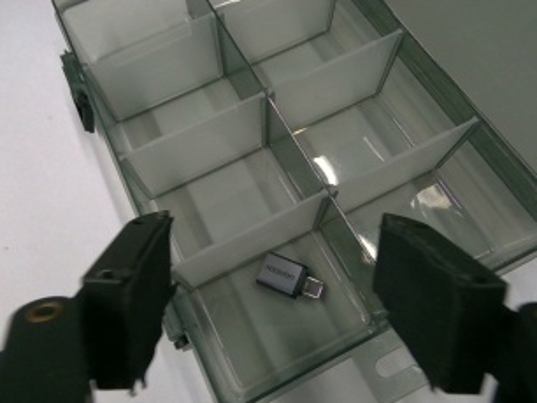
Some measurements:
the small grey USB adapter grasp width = 13 millimeters
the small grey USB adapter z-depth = 158 millimeters
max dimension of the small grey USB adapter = 27 millimeters
